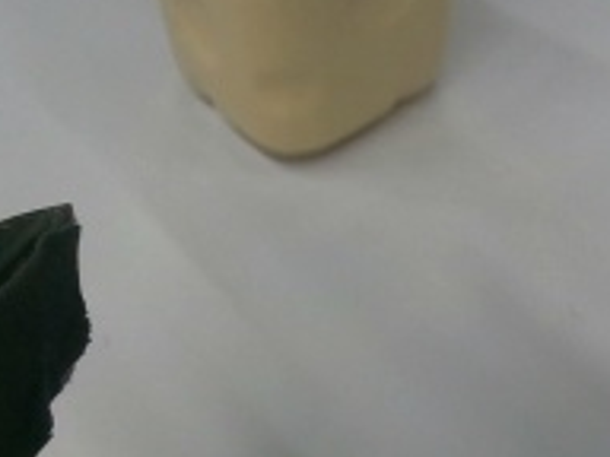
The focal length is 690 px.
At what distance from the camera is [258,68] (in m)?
0.208

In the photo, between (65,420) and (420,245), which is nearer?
(65,420)

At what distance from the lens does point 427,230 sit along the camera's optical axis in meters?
0.223

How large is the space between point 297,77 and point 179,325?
82 millimetres

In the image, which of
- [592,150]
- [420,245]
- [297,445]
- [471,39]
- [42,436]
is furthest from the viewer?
[471,39]

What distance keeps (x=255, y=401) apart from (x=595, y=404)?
8.9 centimetres

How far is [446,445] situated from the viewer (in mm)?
178

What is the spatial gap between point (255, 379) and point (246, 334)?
15 millimetres

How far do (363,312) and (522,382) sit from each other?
0.156ft

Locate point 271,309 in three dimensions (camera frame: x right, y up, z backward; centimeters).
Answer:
(-1.0, -2.4, -20.7)

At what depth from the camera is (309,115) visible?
0.728ft

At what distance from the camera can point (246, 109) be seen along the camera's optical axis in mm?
232

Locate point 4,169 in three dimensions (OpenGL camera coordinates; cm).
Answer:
(-11.0, 2.2, -25.1)

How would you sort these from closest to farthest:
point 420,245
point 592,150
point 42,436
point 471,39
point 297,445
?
point 42,436
point 297,445
point 420,245
point 592,150
point 471,39

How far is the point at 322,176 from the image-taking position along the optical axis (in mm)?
241

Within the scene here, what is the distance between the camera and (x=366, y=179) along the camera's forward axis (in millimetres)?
238

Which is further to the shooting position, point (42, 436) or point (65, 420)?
point (65, 420)

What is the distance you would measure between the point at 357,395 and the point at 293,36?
0.334 feet

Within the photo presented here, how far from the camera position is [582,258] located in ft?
0.696

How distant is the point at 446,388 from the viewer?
188 mm

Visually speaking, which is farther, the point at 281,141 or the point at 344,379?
the point at 281,141

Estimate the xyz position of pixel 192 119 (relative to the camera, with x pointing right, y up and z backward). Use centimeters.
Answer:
(-4.3, 4.2, -26.3)

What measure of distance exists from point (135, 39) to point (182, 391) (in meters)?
0.172
